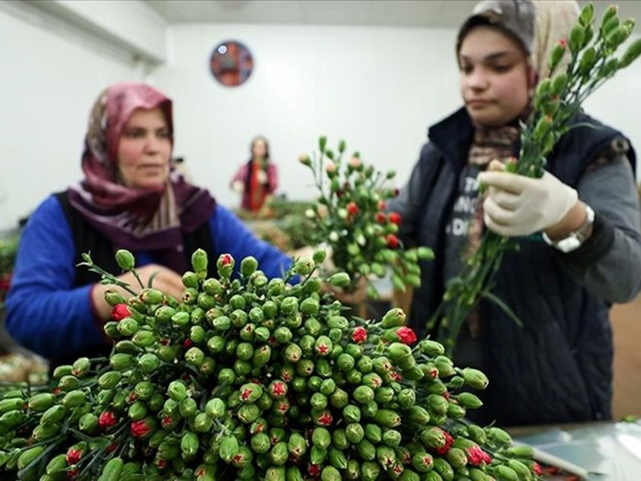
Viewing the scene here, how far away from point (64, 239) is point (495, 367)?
1.11 metres

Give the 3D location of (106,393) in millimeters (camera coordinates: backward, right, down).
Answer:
(-455, -212, 151)

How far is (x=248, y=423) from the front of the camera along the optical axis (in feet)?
1.39

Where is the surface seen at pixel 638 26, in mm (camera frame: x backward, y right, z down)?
(-802, 523, -353)

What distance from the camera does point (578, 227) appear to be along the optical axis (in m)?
0.90

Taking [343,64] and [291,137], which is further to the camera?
[291,137]

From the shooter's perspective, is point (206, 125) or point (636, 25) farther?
point (206, 125)

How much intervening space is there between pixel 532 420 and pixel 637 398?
2.19 feet

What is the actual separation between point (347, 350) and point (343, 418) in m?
0.06

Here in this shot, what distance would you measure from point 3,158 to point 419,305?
320cm

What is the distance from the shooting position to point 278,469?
41 cm

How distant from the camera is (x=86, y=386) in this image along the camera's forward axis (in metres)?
0.51

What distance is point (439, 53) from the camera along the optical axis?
3.85 feet

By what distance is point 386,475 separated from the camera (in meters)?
0.46

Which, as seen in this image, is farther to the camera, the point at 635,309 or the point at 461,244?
the point at 635,309

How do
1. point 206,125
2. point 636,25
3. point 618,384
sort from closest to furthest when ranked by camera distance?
1. point 636,25
2. point 618,384
3. point 206,125

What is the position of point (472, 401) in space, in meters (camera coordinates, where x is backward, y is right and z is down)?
(-0.51, 0.16, 0.17)

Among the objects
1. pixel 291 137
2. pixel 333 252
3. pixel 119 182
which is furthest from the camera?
pixel 291 137

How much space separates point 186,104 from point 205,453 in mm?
4576

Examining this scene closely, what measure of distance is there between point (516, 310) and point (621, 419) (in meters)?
0.30

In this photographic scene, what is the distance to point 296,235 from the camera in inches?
110

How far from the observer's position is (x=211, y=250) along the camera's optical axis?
1303 millimetres

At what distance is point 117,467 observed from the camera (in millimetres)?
413
